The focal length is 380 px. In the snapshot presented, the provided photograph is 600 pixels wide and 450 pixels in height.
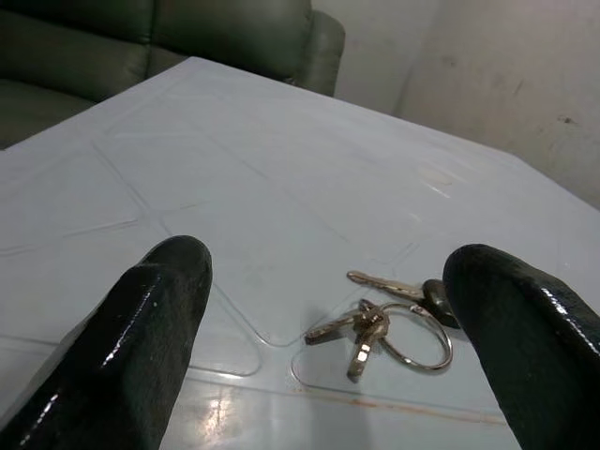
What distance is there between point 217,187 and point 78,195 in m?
0.091

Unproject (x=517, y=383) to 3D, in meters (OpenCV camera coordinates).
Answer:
(0.041, 0.031, 0.073)

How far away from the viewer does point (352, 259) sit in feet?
0.788

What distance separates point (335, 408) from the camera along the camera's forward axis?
0.142m

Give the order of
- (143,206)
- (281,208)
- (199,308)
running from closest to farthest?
(199,308)
(143,206)
(281,208)

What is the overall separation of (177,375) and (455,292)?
70 mm

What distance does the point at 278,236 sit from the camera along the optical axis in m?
0.237

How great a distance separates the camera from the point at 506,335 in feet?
0.249

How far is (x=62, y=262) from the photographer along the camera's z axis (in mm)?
162

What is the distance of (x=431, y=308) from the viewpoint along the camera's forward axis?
21.1cm

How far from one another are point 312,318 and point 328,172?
0.723 ft

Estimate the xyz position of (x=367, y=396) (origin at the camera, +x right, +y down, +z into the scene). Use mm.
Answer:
(25, 70, 152)

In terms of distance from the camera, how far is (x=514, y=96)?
102.6 centimetres

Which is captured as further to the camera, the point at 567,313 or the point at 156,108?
the point at 156,108

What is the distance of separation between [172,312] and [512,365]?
2.65 inches

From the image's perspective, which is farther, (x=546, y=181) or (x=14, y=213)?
(x=546, y=181)

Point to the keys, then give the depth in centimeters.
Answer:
[394, 324], 19.5 centimeters

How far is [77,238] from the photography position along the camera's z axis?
0.178 m
